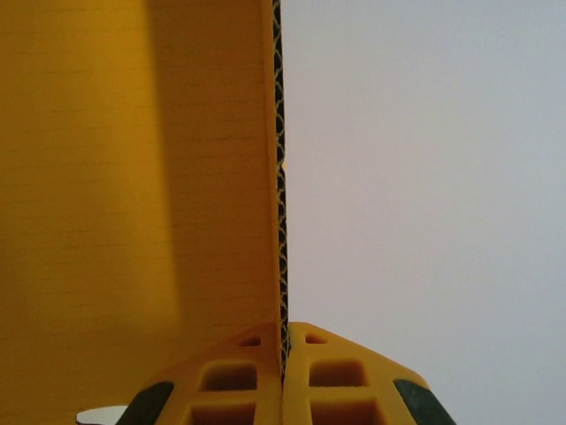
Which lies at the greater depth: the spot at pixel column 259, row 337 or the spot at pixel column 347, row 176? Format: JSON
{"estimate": "spot at pixel column 347, row 176"}
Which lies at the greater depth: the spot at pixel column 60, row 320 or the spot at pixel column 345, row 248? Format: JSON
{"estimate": "spot at pixel column 345, row 248"}
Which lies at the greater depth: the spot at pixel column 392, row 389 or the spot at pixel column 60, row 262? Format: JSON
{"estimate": "spot at pixel column 60, row 262"}
